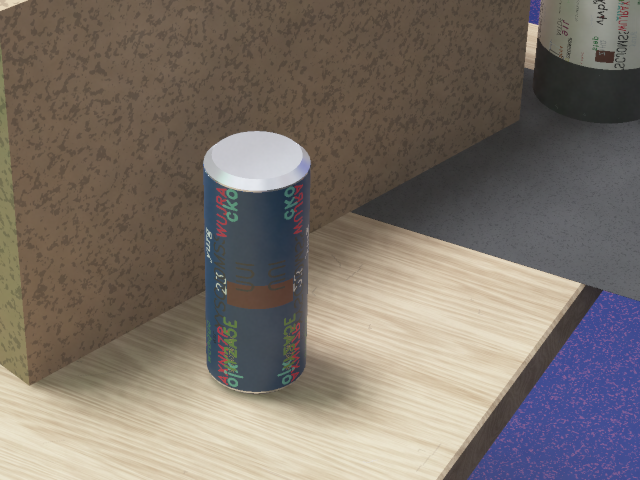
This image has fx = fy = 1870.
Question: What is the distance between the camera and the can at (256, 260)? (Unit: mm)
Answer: 926 millimetres

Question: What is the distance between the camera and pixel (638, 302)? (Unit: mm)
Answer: 2096 millimetres

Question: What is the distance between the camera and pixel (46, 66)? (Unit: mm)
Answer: 893 millimetres

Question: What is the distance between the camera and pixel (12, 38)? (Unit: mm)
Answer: 870 millimetres

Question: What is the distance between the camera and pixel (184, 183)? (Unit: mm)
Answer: 1003 millimetres

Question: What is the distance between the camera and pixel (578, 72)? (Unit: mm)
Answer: 1202 millimetres

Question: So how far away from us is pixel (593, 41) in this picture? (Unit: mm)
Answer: 1186 millimetres

